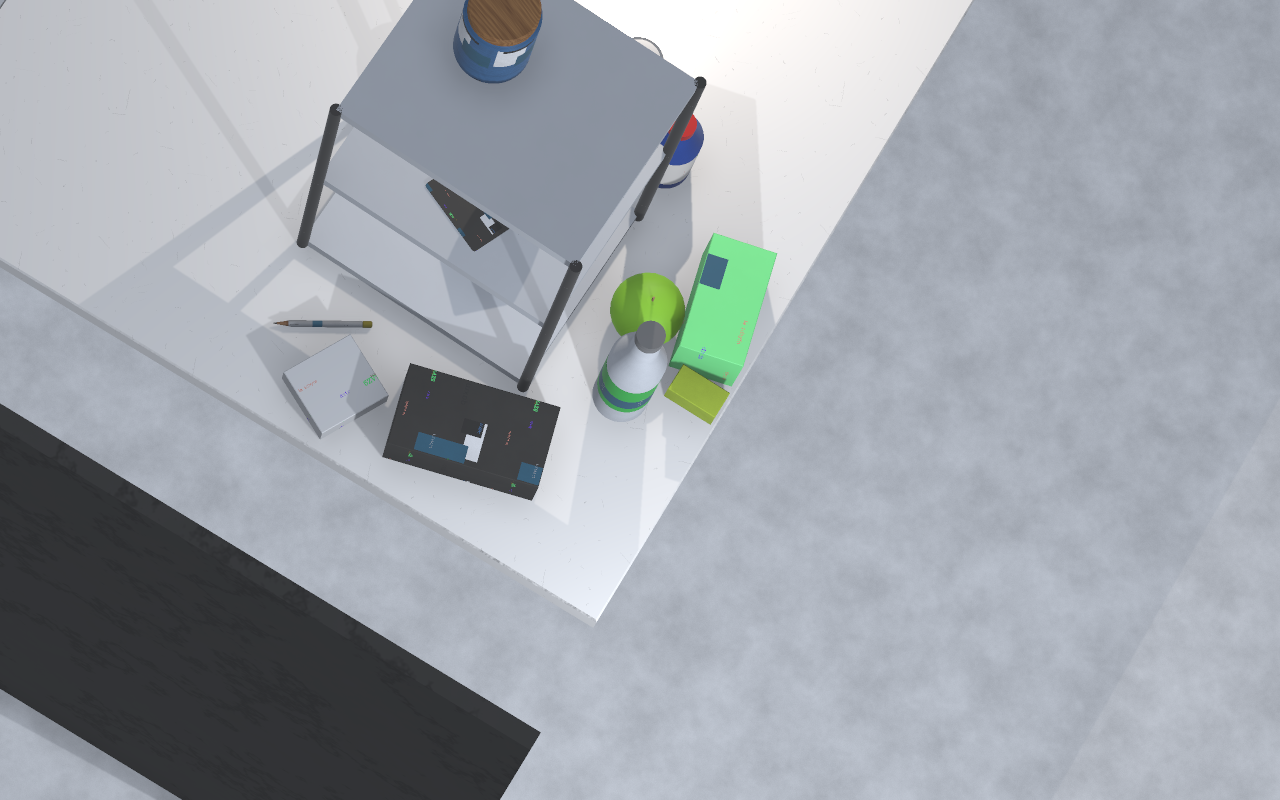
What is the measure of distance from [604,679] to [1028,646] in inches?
20.54

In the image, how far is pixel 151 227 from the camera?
17.101ft

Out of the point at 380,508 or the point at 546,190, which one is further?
the point at 380,508

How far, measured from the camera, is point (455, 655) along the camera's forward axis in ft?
19.42

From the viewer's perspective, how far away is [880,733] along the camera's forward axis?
596.7 cm

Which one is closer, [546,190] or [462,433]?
[546,190]

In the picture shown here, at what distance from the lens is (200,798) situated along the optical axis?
18.908 ft

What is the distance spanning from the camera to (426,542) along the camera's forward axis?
19.522 feet

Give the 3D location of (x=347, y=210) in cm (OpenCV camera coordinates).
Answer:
(-30.8, -20.0, 523.2)

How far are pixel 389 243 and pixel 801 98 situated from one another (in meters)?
0.48

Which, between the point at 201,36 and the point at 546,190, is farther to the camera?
the point at 201,36

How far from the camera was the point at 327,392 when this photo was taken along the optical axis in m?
5.17

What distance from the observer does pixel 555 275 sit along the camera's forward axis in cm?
502.0

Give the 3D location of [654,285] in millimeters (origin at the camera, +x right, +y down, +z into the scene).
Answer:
(15, -120, 5199)

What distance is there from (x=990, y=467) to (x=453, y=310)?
107.3cm

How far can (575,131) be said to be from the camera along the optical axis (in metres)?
4.84

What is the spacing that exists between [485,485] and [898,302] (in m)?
1.07
